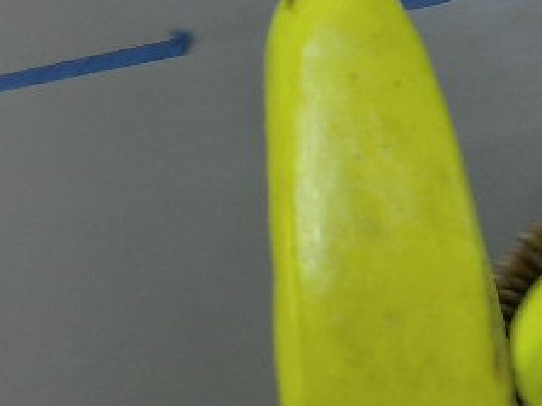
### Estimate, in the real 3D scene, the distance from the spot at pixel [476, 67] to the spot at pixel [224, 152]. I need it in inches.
5.2 inches

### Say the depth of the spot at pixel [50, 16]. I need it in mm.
459 millimeters

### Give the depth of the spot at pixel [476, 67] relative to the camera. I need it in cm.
37.9 centimeters

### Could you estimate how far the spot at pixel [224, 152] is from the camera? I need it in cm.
40.8 centimeters

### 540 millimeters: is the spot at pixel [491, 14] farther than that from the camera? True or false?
false

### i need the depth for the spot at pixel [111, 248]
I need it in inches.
16.3 inches

